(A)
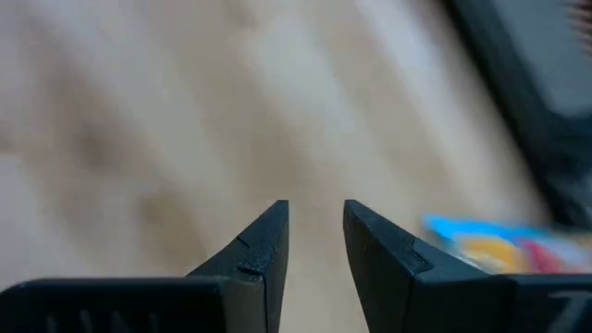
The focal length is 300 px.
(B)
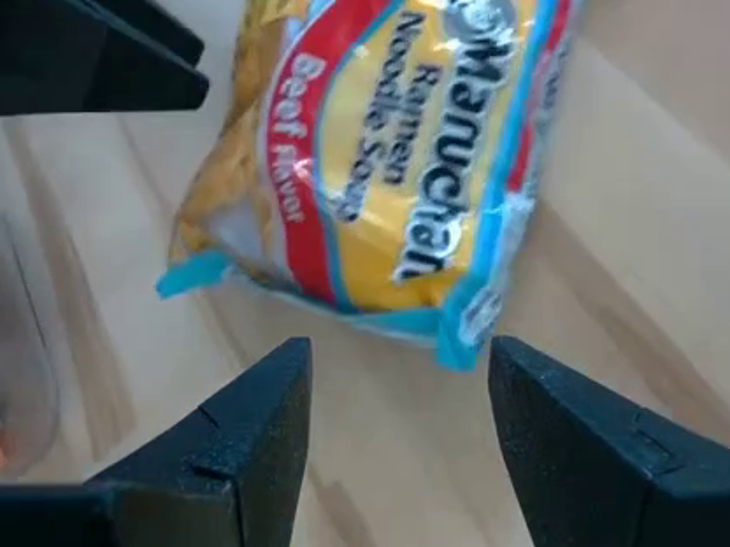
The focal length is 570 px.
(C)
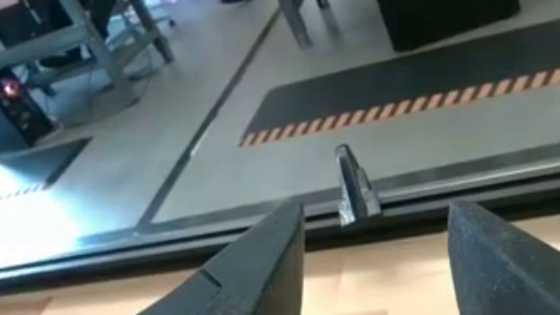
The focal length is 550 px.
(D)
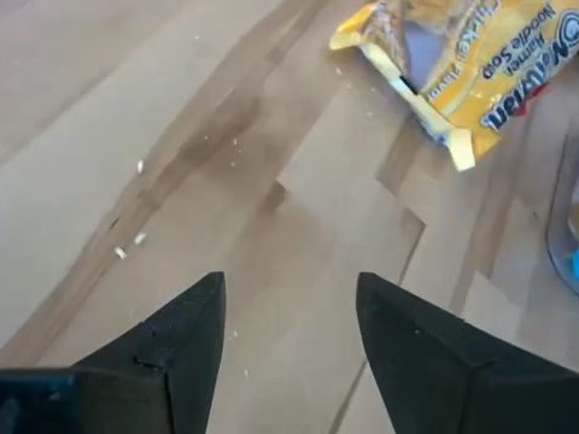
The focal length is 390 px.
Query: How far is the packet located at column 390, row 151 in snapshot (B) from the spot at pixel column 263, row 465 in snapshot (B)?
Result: 116 millimetres
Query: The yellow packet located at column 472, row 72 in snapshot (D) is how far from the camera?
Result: 221 millimetres
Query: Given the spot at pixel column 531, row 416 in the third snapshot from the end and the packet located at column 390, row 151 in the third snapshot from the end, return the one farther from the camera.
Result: The packet located at column 390, row 151 in the third snapshot from the end
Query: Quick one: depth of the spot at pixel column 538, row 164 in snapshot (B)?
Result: 176 millimetres
